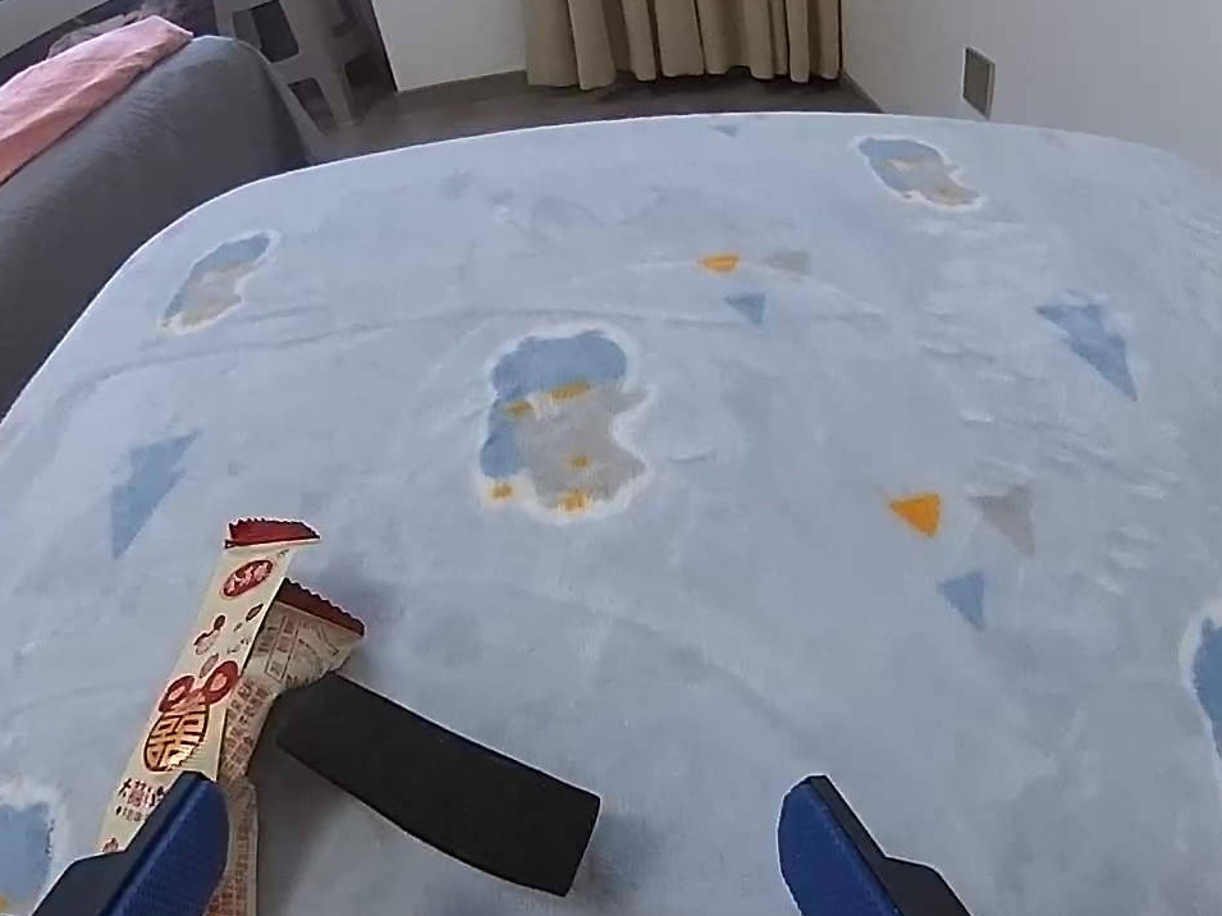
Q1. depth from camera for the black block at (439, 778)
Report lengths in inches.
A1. The depth is 5.2in.

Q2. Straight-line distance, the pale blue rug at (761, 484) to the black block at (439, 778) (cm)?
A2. Around 12.2cm.

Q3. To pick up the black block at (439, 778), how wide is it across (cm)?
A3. 2.0cm, roughly.

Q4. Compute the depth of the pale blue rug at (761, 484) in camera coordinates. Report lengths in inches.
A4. The pale blue rug at (761, 484) sits about 8.0in away.

